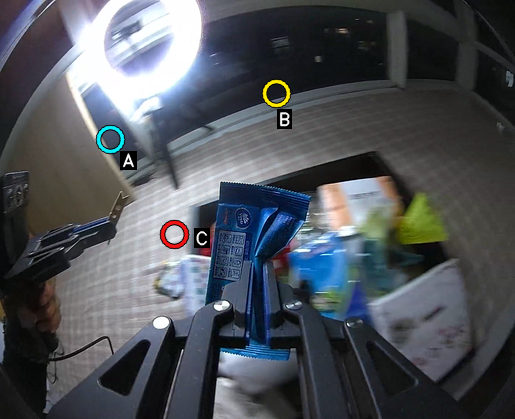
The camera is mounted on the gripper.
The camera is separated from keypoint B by 52.9 cm.
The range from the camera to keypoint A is 45.9 cm.
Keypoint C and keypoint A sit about 41.3 cm from each other.
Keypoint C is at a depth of 35.6 cm.
